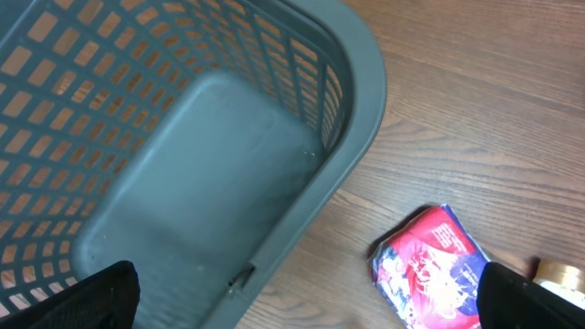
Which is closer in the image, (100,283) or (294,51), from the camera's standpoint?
(100,283)

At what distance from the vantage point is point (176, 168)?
1.562 feet

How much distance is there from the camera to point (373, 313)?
16.95 inches

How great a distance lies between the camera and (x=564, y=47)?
0.434m

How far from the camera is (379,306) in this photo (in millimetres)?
430

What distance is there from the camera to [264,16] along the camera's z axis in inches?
9.48

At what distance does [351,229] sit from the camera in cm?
44.9

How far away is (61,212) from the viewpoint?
42.5 centimetres

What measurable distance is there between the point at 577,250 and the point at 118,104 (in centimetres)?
59.8

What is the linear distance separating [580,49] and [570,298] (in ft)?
1.072

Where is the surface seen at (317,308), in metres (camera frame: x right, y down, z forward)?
(0.034, 0.196, 0.443)

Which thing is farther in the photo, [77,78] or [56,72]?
[77,78]

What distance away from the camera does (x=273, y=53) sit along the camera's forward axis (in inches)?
11.57

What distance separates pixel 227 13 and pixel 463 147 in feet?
1.138

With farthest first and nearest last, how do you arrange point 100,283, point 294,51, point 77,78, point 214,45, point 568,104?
point 568,104 → point 214,45 → point 77,78 → point 294,51 → point 100,283

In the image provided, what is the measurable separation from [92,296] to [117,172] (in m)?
0.442

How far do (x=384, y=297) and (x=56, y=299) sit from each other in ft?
1.298

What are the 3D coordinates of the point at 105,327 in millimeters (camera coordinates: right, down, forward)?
(-41, 36, 73)

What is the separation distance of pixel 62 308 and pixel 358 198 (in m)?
0.411

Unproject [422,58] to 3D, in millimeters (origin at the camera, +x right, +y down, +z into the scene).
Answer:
(188, -152, 464)

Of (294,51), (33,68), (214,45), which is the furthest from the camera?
(214,45)

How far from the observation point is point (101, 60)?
0.344 metres

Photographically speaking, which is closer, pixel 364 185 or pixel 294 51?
pixel 294 51
